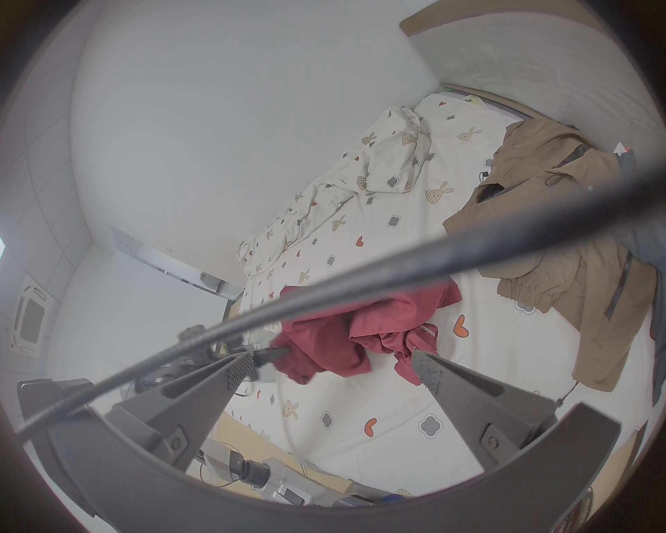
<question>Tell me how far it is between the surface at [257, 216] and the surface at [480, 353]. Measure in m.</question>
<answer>1.572 m</answer>
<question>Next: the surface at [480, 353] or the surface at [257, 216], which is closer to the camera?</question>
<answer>the surface at [480, 353]</answer>
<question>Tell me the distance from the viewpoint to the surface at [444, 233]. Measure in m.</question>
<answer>0.388 m</answer>
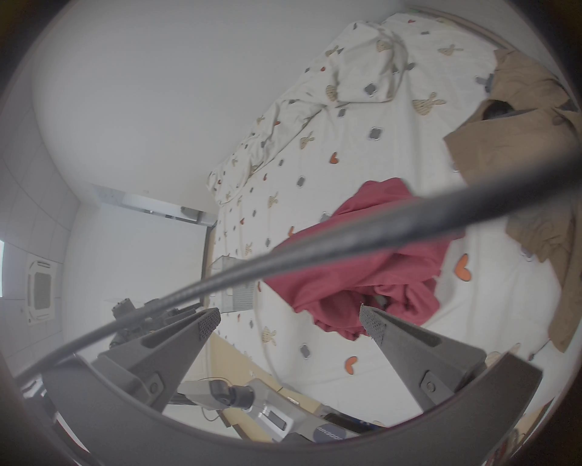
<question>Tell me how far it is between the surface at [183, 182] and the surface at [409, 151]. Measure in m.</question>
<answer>2.029 m</answer>
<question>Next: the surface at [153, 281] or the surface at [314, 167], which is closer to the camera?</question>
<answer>the surface at [314, 167]</answer>
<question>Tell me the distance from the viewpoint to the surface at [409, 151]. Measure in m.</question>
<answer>0.265 m</answer>
